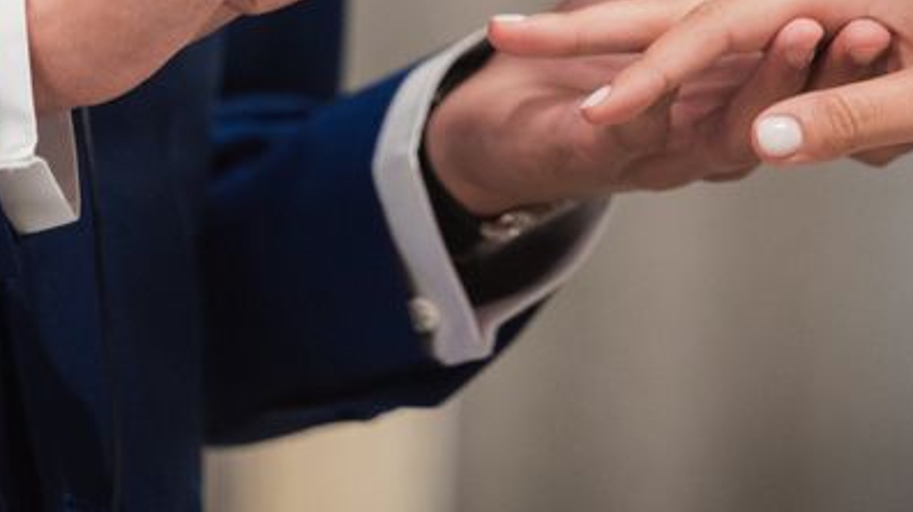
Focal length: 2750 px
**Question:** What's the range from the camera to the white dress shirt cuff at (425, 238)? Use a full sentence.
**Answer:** Along the camera's viewing axis, the white dress shirt cuff at (425, 238) is 0.769 m out.

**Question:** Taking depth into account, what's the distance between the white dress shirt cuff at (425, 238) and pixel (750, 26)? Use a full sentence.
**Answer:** The estimated distance from pixel (750, 26) to the white dress shirt cuff at (425, 238) is 0.142 m.

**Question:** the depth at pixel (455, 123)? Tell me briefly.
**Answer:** The picture puts pixel (455, 123) at a depth of 0.759 m.

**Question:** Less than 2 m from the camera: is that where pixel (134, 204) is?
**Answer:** Yes

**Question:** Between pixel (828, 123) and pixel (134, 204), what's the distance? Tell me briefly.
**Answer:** Straight-line distance, pixel (828, 123) to pixel (134, 204): 0.196 m.

